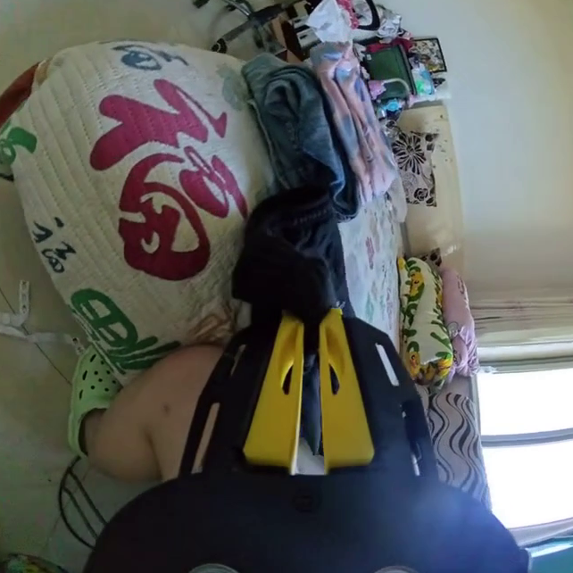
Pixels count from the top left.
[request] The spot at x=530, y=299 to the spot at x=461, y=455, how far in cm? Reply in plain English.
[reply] Estimated: 209 cm.
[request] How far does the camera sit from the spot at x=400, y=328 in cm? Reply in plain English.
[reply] The camera is 172 cm from the spot at x=400, y=328.
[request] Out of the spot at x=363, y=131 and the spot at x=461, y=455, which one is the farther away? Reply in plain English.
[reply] The spot at x=461, y=455 is more distant.
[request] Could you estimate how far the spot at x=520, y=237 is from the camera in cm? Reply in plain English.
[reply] It's 198 cm away.
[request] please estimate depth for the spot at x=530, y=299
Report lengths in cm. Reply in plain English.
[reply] Looks like 196 cm.
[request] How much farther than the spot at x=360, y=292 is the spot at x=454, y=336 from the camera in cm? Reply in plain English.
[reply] About 80 cm.
